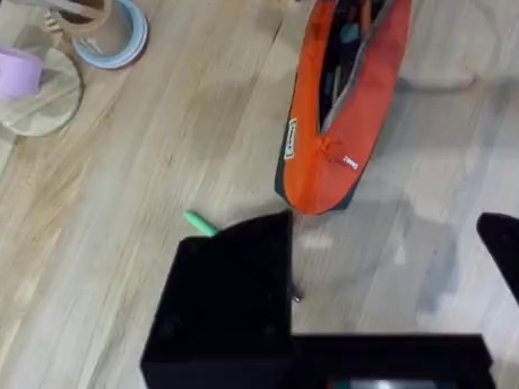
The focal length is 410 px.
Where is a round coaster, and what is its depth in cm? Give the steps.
Pixel: (36, 115)
Edge pixels: (9, 128), (76, 68)
Apparent size = sqrt((76 - 9)**2 + (128 - 68)**2) = 90 px
Real size ~ 9.6 cm
Depth = focal length * real size / apparent size = 410 * 9.6 / 90 = 43.7 cm
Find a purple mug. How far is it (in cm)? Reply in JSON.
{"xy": [8, 79], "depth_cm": 34.5}
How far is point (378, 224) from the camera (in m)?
0.408
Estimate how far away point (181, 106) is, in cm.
43.9
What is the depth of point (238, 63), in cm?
44.0
